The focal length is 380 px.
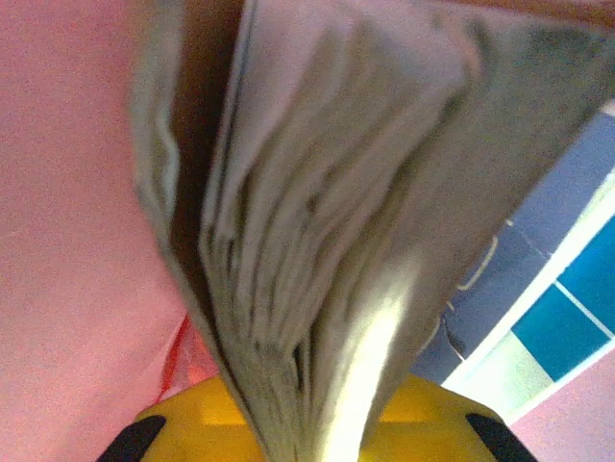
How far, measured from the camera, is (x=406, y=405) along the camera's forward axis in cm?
6.9

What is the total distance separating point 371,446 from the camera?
0.056m

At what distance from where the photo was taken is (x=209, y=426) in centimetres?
6.2

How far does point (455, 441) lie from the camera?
0.187 ft

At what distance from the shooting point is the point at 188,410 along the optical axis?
0.216ft

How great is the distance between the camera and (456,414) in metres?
0.063

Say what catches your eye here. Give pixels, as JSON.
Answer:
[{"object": "book", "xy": [317, 213]}]

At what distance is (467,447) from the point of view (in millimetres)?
55
